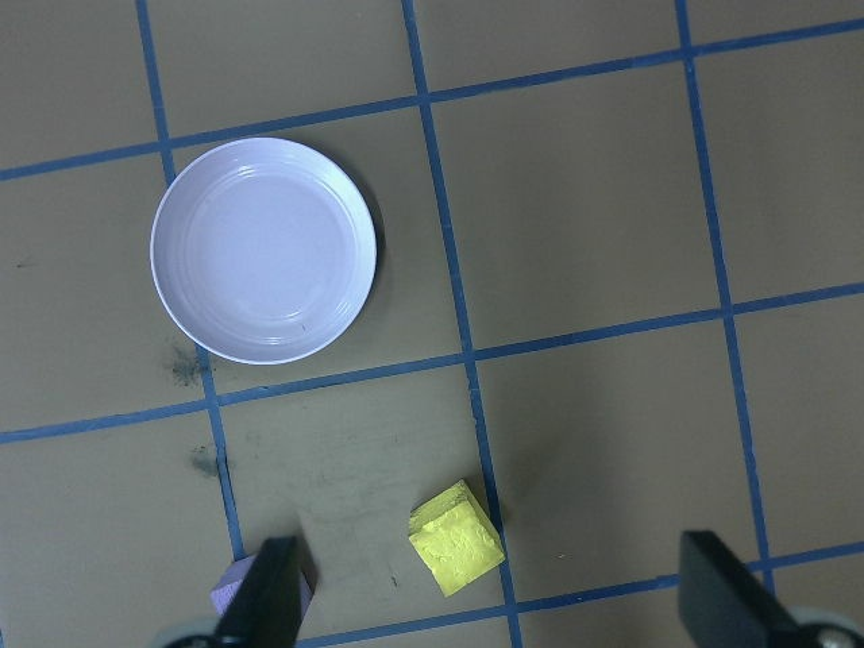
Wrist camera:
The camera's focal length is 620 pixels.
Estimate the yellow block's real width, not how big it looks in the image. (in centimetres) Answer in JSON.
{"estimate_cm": 6.4}

